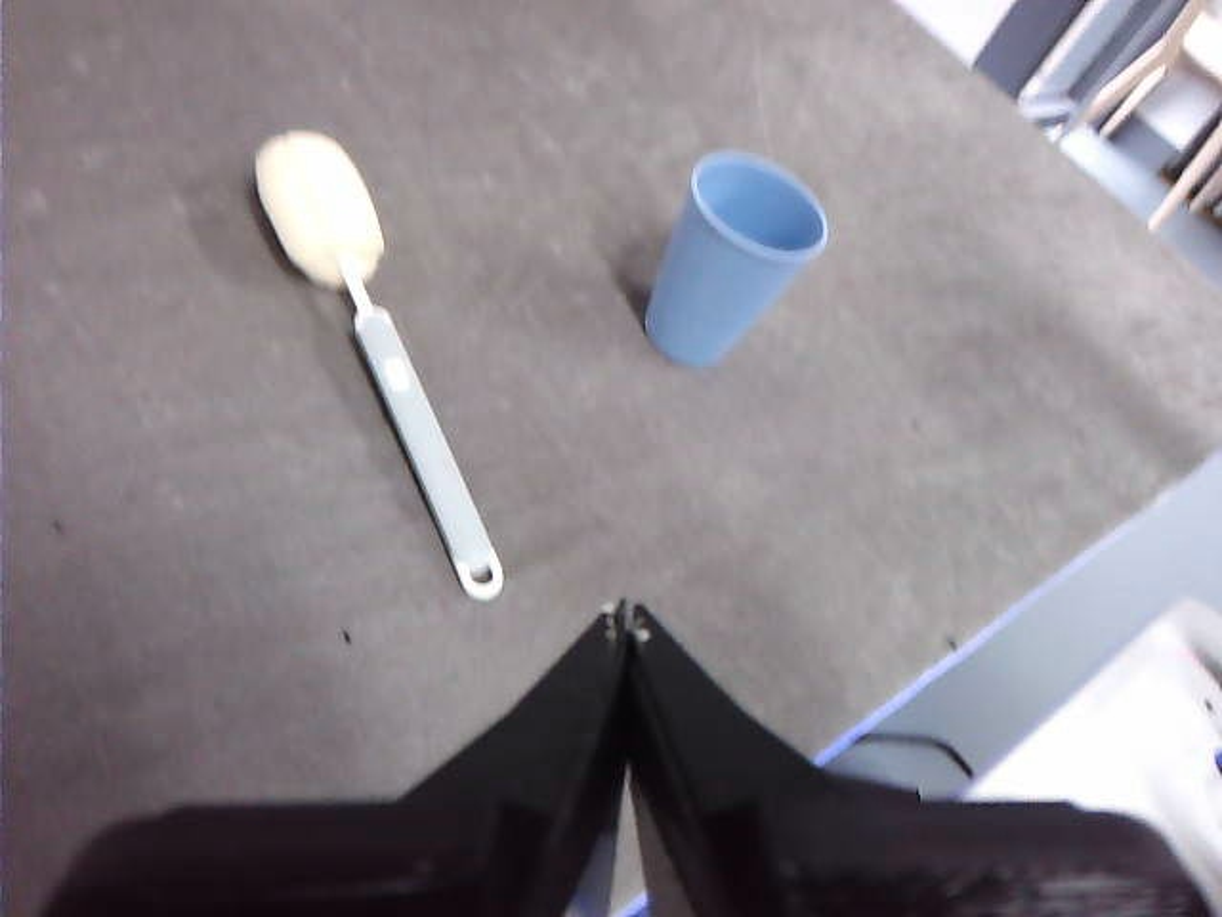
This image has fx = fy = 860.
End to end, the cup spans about 12.1 cm.
